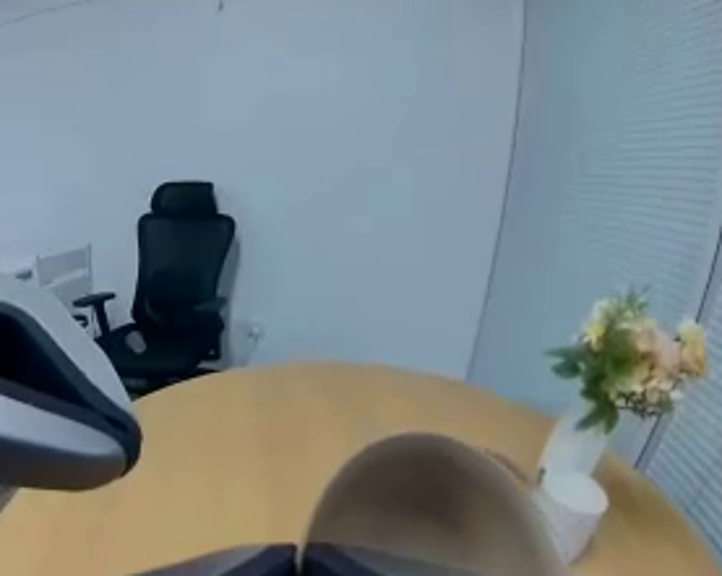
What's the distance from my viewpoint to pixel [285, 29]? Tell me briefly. Around 1.77 metres.
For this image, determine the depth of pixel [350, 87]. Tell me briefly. Roughly 1.84 metres.
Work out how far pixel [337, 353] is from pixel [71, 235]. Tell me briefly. Estimated: 1.67 metres.
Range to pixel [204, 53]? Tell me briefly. I'd estimate 1.77 metres.
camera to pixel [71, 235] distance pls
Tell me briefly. About 1.89 metres.
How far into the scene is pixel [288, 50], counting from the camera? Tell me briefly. I'd estimate 1.79 metres.
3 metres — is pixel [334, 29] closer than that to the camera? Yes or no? yes
